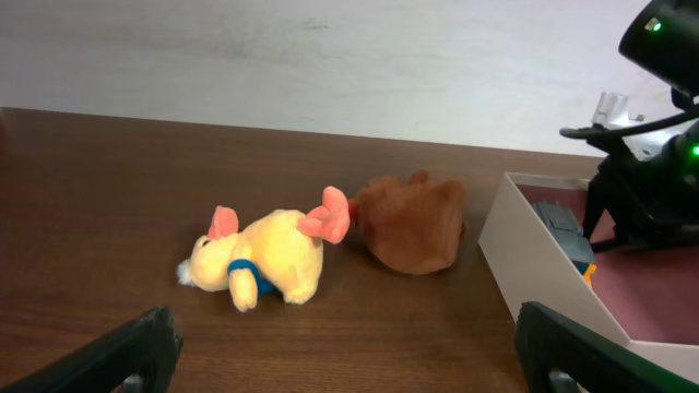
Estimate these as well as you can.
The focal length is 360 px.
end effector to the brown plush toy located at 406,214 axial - 21.7 centimetres.
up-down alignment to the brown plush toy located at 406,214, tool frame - 8.6 centimetres down.
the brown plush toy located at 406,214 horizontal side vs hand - Right.
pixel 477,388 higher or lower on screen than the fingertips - Lower.
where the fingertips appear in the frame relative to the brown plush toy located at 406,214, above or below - Below.
